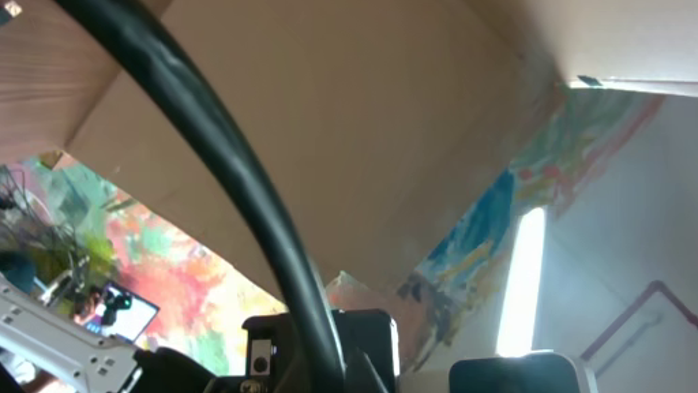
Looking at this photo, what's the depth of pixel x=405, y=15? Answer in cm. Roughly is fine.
91
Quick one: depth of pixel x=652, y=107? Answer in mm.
2610
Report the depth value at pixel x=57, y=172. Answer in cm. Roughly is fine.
217
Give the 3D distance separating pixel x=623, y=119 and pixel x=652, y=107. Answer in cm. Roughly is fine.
17
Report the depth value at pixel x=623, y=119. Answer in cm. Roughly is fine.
262
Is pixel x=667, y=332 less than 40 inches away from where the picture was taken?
No.
